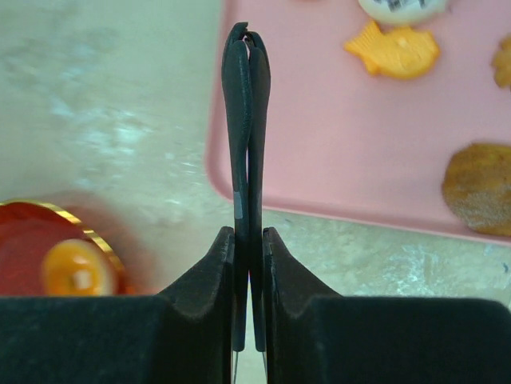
Reading the objects left to right like words in a sentence, does the iced doughnut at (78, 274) come before or after the yellow fish pastry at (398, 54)?
=> before
If you widened the canvas to add room next to the yellow fish pastry on the side away from the iced doughnut, which edge would you extend, left or right?
=> right
In top-left-origin pixel coordinates, would checking whether the y of the iced doughnut exceeds the y of the yellow fish pastry return true?
=> yes
Looking from the bottom of the picture upward, is the iced doughnut seen earlier than the yellow fish pastry?
=> yes
